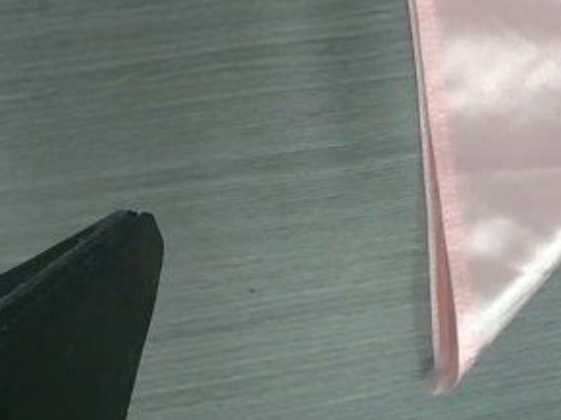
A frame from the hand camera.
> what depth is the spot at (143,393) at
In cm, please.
Estimated at 33.9 cm.
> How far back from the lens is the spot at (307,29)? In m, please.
I'd estimate 0.314 m.
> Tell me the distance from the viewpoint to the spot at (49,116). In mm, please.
Roughly 320 mm.
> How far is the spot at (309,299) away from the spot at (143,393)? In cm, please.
It's about 8.0 cm.
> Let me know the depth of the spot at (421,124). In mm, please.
About 320 mm from the camera.
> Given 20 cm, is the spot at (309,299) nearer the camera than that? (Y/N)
N
